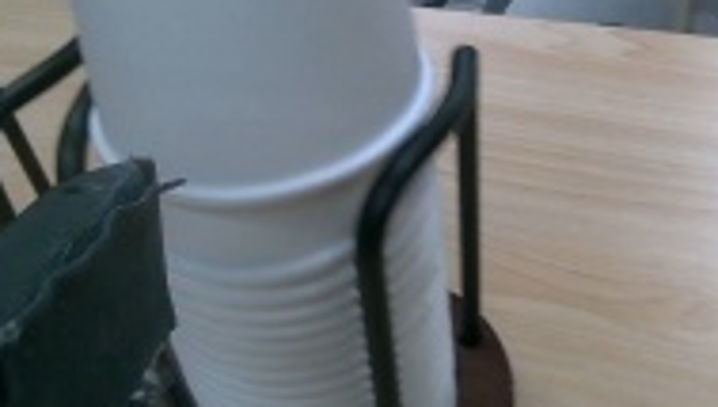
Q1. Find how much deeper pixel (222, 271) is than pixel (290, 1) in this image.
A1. Around 3.1 centimeters

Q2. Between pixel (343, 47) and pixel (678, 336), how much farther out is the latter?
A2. Around 12.3 centimeters

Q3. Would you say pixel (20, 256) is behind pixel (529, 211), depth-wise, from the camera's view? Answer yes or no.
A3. No

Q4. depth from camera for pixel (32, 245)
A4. Around 7.8 centimeters

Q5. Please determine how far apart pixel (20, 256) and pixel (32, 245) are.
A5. Around 0.2 centimeters

